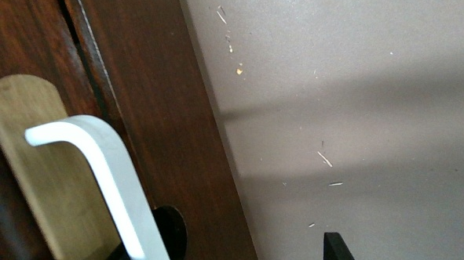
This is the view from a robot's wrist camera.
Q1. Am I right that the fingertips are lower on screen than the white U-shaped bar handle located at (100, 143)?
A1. yes

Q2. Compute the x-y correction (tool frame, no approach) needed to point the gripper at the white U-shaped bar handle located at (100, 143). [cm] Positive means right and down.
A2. -4.5, -6.0

